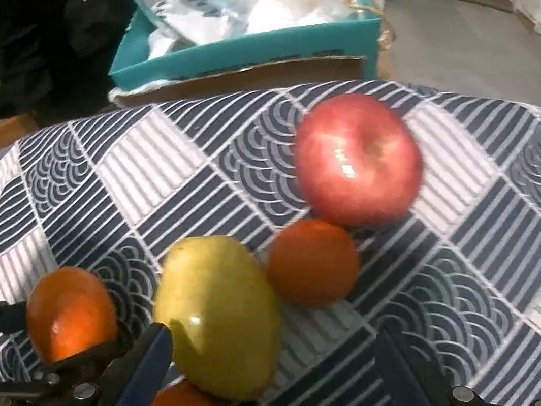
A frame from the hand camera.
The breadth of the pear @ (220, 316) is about 6cm.
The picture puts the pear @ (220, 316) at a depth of 13cm.
